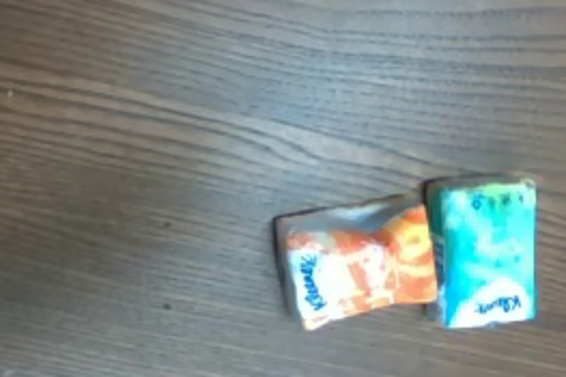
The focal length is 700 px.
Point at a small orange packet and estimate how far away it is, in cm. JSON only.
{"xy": [356, 248], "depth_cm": 34.1}
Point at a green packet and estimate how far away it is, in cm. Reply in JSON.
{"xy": [478, 203], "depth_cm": 34.9}
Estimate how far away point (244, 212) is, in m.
0.36
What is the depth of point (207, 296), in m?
0.36
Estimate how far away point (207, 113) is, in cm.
35.3
